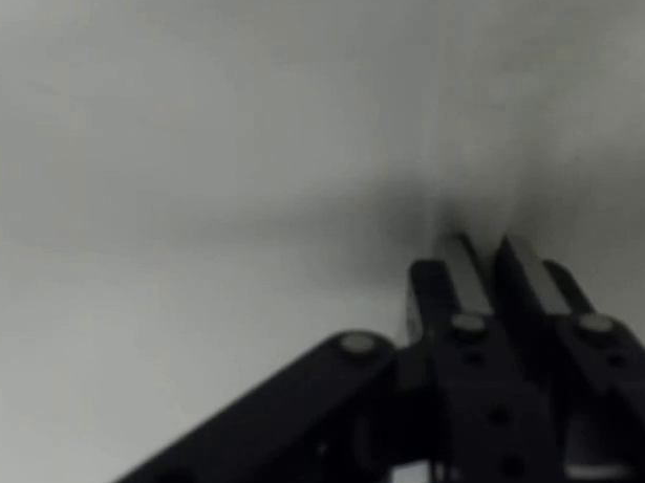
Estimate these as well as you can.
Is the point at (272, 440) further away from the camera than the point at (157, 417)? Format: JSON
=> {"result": false}
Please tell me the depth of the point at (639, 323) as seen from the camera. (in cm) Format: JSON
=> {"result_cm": 18}
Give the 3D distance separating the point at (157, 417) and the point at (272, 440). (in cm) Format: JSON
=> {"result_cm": 10}
